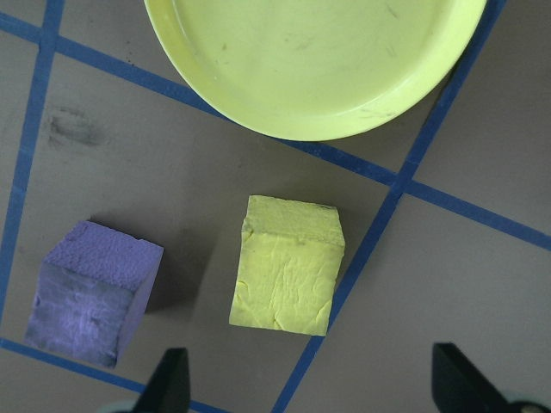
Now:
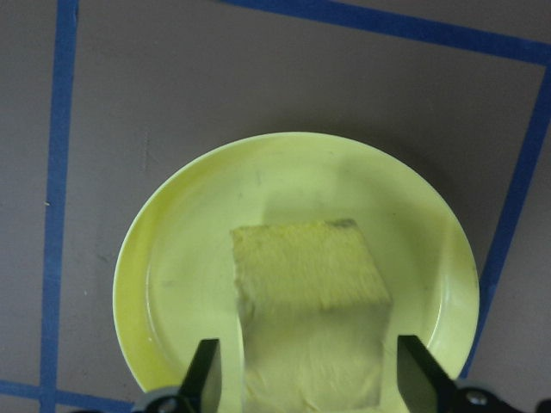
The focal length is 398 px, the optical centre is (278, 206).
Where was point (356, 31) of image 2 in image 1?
out of view
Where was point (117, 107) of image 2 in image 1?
out of view
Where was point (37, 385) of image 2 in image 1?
[37, 29]
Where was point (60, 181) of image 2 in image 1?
out of view
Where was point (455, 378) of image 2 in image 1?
on the gripper
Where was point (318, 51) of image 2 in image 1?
out of view
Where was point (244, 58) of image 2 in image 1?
out of view
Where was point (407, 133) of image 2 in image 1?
out of view
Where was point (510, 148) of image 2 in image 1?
out of view
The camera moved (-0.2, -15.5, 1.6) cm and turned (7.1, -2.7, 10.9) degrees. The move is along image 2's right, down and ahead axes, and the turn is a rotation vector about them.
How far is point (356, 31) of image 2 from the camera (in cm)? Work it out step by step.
Same point in image 1: out of view, so can't triangulate
Estimated depth ≈ 18.8 cm
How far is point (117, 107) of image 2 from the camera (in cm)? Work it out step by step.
Same point in image 1: out of view, so can't triangulate
Estimated depth ≈ 19.8 cm
